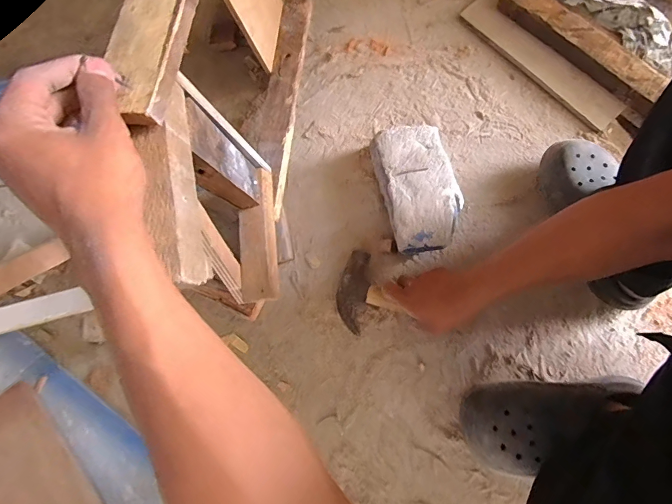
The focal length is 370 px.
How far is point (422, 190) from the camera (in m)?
0.581
